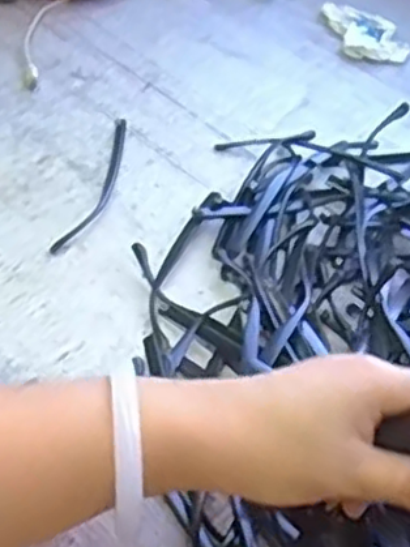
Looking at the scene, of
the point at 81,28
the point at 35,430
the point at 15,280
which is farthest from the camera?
the point at 81,28

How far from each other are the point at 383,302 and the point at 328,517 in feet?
0.418

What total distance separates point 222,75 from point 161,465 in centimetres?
43.4

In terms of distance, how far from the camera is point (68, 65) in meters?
0.665

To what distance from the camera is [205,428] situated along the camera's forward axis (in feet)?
1.054

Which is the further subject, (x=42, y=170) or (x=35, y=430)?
(x=42, y=170)

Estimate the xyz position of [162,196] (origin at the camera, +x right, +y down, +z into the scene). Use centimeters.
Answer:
(-2.9, -5.3, 57.4)

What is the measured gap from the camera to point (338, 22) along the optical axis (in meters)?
0.745

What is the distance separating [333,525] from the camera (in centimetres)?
40.6

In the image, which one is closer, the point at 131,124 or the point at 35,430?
the point at 35,430

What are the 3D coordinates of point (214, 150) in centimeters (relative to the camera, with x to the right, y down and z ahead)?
(0.7, -9.0, 61.0)

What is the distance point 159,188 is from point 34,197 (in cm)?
8.6

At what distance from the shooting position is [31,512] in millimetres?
305

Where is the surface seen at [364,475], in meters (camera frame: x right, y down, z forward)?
(0.061, 0.076, 0.324)

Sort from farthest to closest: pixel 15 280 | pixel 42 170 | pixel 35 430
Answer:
pixel 42 170 → pixel 15 280 → pixel 35 430

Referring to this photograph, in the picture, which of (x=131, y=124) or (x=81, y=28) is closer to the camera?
(x=131, y=124)

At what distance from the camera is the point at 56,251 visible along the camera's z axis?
52.7 centimetres

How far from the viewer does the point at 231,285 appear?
20.55 inches

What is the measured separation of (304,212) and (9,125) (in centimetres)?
22.8

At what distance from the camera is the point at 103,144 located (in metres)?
0.602

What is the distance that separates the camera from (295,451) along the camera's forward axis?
0.326 meters

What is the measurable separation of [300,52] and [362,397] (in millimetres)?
459

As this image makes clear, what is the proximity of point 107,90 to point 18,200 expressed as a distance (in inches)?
5.51
